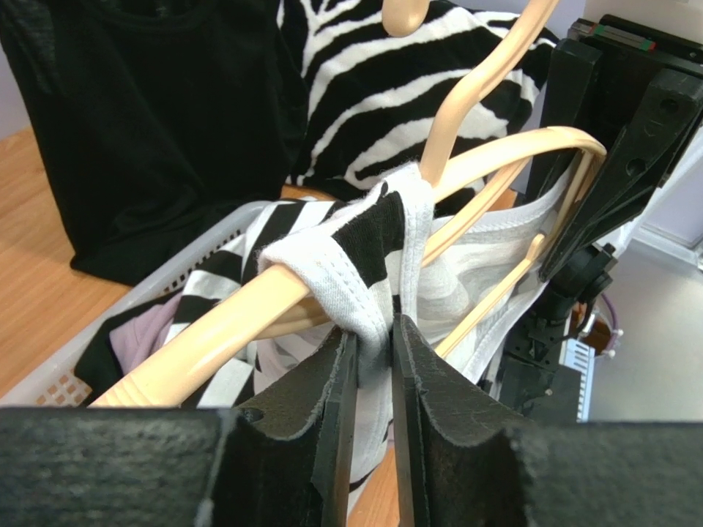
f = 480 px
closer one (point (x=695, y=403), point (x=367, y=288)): Point (x=367, y=288).
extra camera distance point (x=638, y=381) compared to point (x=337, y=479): 20.3 inches.
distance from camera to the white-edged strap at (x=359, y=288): 4.8 inches.
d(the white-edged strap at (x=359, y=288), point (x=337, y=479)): 2.0 inches.
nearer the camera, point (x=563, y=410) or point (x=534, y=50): Point (x=563, y=410).
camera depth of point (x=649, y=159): 8.7 inches.
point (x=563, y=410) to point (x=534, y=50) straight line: 19.6 inches.
